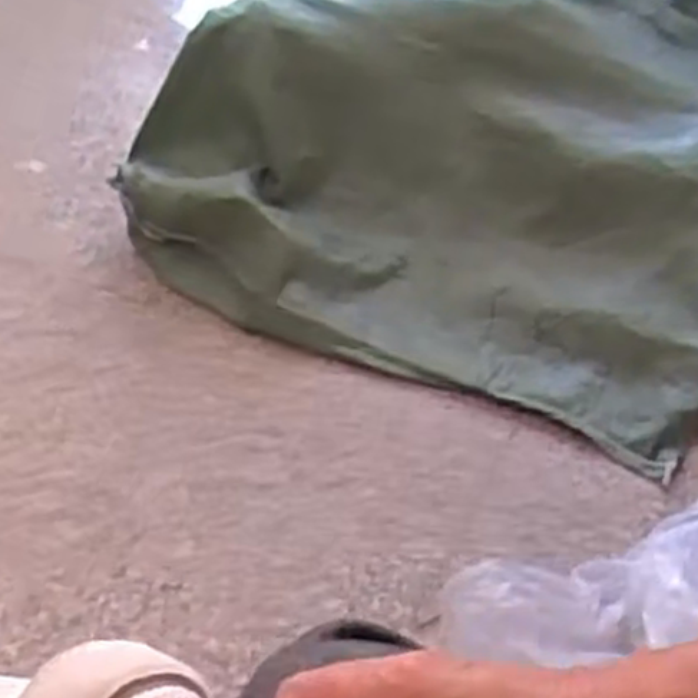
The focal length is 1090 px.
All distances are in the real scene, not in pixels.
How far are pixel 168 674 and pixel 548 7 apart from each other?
45.08 inches

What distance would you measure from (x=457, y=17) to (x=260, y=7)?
0.833 ft

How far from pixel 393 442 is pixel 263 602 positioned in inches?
9.20

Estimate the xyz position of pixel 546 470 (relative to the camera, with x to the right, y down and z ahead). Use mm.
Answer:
(206, 127, 1126)

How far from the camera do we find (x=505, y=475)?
44.44 inches

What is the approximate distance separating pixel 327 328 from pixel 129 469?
0.28 m

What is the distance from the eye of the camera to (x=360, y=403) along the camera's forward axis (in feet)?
3.98

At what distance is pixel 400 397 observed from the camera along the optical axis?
121.4 cm

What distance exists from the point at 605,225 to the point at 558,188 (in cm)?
7.4

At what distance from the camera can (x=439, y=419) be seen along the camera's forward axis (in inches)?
46.81

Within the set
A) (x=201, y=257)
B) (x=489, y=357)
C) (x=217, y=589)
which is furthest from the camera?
(x=201, y=257)

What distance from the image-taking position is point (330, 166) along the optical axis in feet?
4.55

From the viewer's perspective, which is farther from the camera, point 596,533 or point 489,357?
point 489,357

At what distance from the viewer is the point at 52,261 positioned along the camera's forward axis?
1424 mm

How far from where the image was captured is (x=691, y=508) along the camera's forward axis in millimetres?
1070

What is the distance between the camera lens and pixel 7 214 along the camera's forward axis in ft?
4.89

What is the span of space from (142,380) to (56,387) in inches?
3.81

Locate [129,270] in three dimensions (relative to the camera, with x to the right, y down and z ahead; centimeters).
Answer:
(-27.6, -10.0, 139.1)

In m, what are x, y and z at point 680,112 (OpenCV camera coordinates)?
(0.401, -0.286, 1.288)

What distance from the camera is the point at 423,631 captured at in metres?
1.01

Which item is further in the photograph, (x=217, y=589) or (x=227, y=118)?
(x=227, y=118)

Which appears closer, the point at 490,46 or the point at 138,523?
the point at 138,523

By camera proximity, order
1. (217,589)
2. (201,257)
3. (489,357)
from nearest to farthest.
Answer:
1. (217,589)
2. (489,357)
3. (201,257)
